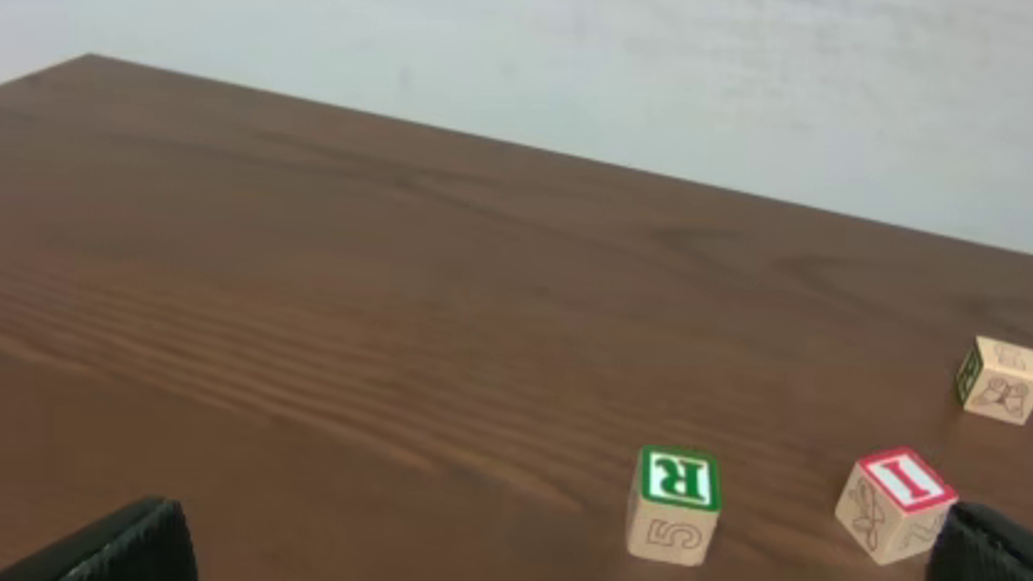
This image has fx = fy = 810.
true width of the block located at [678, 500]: 3.4 cm
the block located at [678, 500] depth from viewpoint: 29.5 cm
